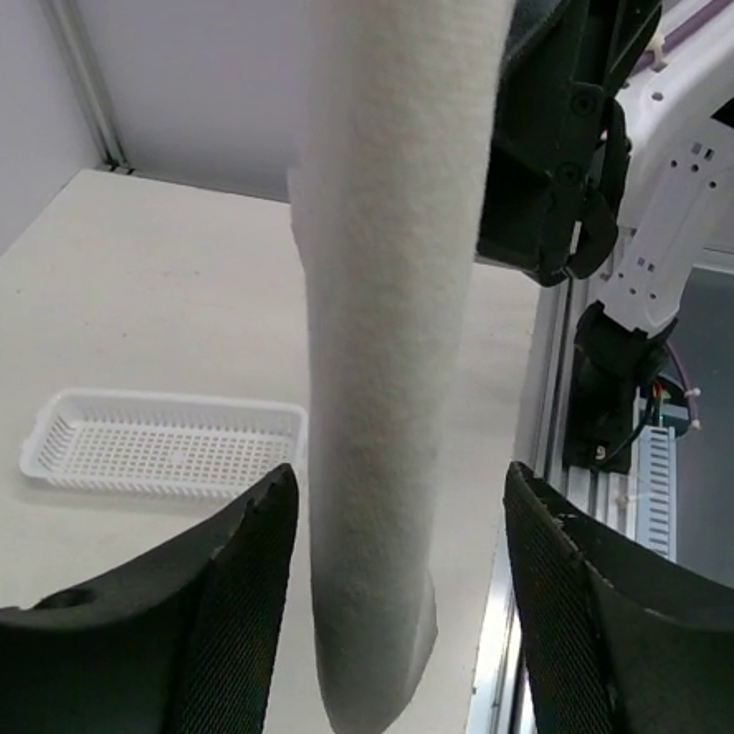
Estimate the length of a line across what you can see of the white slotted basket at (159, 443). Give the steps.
Physical size ≈ 11.1 cm
Edge pixels: (159, 497), (167, 394)
Apparent size = √((167 - 159)² + (497 - 394)²) = 103 px
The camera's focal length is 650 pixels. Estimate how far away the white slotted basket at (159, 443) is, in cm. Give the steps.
Distance from the camera = focal length · physical size / apparent size = 650 · 11.1 / 103 = 70.0 cm
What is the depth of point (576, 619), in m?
0.092
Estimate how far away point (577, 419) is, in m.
0.702
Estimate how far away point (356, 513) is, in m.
0.087
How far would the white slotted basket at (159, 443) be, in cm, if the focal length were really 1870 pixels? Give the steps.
Distance from the camera = focal length · physical size / apparent size = 1870 · 11.1 / 103 = 201.5 cm
